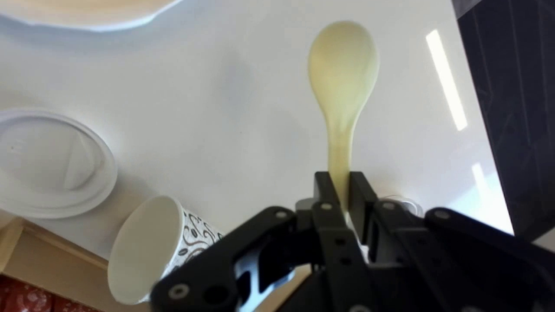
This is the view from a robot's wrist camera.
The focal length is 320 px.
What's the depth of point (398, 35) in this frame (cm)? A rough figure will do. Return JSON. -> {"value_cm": 27}
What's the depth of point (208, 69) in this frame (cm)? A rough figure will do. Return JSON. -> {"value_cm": 24}
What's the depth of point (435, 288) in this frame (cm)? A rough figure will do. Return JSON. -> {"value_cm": 8}
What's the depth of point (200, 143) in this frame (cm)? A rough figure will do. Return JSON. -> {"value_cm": 27}
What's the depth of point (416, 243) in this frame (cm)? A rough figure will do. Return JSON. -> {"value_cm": 10}
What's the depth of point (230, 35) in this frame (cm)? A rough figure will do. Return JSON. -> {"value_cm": 23}
